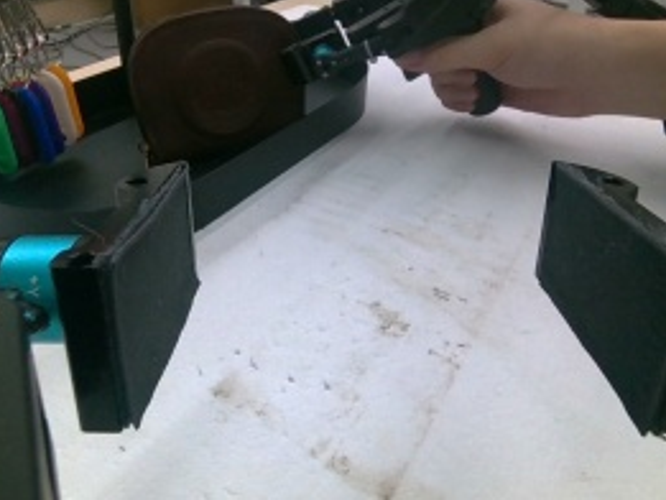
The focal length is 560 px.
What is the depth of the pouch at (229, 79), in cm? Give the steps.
True size: about 9.3 cm
Edge pixels: (134, 99), (284, 69)
Size in pixels = sqrt((284 - 134)^2 + (99 - 69)^2) = 153 px
Depth = focal length * true size / size in pixels = 560 * 9.3 / 153 = 34.0 cm
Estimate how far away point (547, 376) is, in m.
0.22
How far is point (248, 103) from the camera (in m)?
0.33
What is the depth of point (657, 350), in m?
0.07
